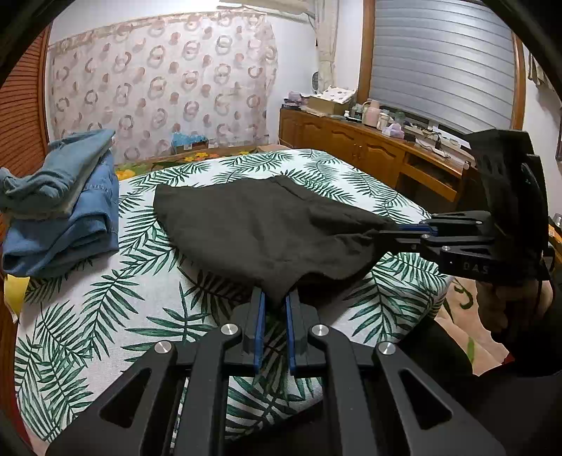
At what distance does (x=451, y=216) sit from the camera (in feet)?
0.447

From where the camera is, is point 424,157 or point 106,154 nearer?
point 106,154

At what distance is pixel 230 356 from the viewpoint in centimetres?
6.5

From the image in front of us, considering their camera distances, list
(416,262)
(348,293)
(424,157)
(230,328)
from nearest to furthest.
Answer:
(230,328)
(348,293)
(416,262)
(424,157)

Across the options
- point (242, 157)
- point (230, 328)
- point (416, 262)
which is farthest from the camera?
point (242, 157)

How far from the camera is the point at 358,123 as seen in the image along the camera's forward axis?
1.537 metres

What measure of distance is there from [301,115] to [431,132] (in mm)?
1164

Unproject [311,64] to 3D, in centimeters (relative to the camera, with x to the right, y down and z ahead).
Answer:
(38.5, -185.0, 178.9)

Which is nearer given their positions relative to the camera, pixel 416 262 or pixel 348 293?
pixel 348 293

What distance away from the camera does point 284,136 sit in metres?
2.102

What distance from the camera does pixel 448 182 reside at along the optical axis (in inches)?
37.04

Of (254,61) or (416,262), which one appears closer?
(416,262)

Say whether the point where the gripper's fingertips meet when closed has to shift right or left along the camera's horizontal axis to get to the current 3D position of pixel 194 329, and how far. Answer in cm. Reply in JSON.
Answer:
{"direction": "left", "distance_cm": 6.4}

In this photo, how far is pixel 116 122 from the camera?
4.329 feet

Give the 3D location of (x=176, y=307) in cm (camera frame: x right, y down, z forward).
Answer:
(-8.5, 6.2, 16.5)

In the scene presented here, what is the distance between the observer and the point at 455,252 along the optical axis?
115 mm

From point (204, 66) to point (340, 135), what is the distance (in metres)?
1.353

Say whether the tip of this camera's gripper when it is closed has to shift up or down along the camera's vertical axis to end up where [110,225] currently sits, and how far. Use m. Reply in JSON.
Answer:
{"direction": "up", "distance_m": 0.047}

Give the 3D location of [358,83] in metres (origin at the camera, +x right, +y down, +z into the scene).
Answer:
(0.760, -1.403, 1.530)

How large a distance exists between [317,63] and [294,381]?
255.6cm

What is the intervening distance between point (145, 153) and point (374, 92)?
2161 millimetres

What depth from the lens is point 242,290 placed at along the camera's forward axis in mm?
188

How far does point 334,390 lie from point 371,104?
6.345 feet

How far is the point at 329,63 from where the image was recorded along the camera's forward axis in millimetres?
1588

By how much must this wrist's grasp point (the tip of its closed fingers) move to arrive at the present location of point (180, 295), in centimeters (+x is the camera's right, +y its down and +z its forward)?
(-8.5, 1.9, 4.5)

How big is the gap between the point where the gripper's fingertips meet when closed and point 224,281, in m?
0.080

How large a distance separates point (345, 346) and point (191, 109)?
2108mm
